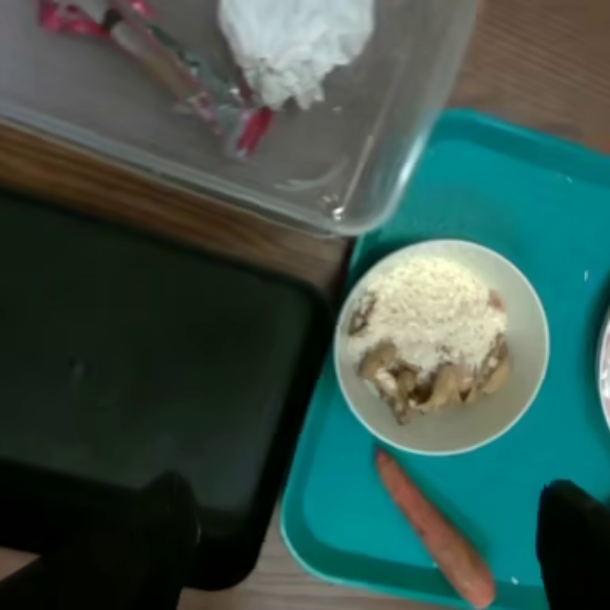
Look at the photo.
Operator: Before approaching the white tissue at pixel column 293, row 36, how far must I move horizontally and vertically to be lined up in centimeters?
Robot: left: 3.9 centimeters / up: 7.3 centimeters
Operator: How much left-right adjustment before the fingers are lined up with the bowl at pixel column 448, row 432 in centimeters?
Robot: right: 4.5 centimeters
Operator: How far does the arm still need to advance before the fingertips are even with the white tissue at pixel column 293, row 36 in centimeters?
Robot: about 24.0 centimeters
Operator: Estimate the camera's range to the teal serving tray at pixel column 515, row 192. (in centimeters)
Robot: about 34.1 centimeters
Operator: Please report the distance between the lens and the bowl at pixel column 448, row 432. (in centimeters)
Robot: about 32.0 centimeters
Operator: Would the tool's pointing direction hit within 5 centimeters of the teal serving tray?
Robot: nope
